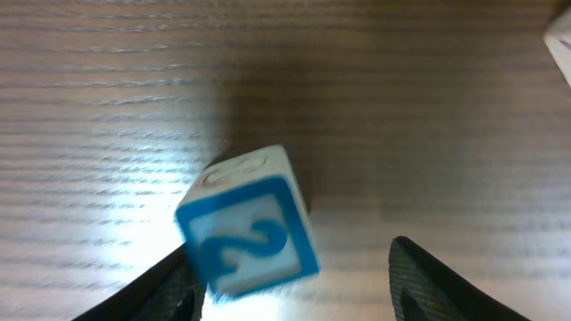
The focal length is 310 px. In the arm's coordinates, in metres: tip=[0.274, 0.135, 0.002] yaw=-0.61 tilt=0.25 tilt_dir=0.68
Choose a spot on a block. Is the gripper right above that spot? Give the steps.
Block: at (242, 220)
Where the gripper would land: (293, 261)
Offset right in the picture ≈ -0.013 m
Offset up in the picture ≈ 0.020 m
Picture right, in the arm's axes = (cos(yaw), sin(yaw)) = (cos(-0.61), sin(-0.61)) = (0.820, -0.573)
Picture up, in the arm's axes = (-sin(yaw), cos(yaw)) = (0.573, 0.820)
Move = offset right × picture right + offset up × picture up = -0.013 × (0.820, -0.573) + 0.020 × (0.573, 0.820) = (0.001, 0.024) m
New position = tip + move = (0.274, 0.135) + (0.001, 0.024) = (0.275, 0.159) m
Distance to move = √(0.001² + 0.024²) = 0.024 m
Lined up (within 0.02 m)? 0.024 ≥ 0.02, so no
